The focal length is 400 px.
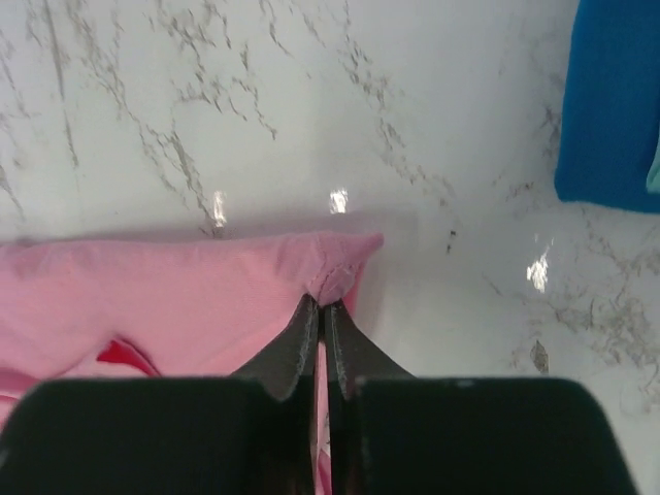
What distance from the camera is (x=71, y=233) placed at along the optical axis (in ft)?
0.778

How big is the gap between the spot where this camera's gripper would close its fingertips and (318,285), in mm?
8

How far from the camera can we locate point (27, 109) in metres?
0.227

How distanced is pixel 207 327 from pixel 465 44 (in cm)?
16.8

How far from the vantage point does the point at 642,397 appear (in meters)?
0.140

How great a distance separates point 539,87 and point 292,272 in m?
0.112

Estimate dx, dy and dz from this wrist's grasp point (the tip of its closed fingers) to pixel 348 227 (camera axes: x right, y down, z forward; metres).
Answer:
(0.010, -0.030, 0.019)

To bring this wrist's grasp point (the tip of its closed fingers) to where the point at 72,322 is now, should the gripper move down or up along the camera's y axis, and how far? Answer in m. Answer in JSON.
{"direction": "down", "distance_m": 0.024}

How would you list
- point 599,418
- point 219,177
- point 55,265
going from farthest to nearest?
1. point 55,265
2. point 219,177
3. point 599,418

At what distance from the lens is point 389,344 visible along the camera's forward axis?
0.173 meters

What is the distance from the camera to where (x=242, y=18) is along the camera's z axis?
0.165 metres

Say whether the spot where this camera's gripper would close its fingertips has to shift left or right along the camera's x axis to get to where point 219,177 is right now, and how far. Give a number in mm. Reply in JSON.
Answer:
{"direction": "left", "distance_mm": 49}

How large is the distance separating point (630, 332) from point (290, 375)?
0.414 ft

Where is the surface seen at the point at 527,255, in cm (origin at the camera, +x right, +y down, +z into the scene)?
(7.2, 0.2, 14.4)

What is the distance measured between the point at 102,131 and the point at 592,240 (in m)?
0.228

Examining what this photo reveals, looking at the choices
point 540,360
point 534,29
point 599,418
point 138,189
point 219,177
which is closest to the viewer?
point 599,418

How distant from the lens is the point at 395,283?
0.166 m

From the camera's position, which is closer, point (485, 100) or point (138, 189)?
point (485, 100)

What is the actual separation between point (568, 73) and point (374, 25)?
7.0 centimetres

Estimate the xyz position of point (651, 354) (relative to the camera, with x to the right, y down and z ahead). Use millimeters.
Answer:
(110, 36, 136)

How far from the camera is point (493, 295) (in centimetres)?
15.2

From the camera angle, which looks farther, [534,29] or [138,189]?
[138,189]

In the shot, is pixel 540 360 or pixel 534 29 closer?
pixel 534 29

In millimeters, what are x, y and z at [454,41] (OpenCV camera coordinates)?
(43, -71, 137)

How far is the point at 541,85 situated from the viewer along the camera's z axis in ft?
0.428

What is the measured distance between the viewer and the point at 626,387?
14.2 cm

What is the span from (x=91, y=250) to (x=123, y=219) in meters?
0.026
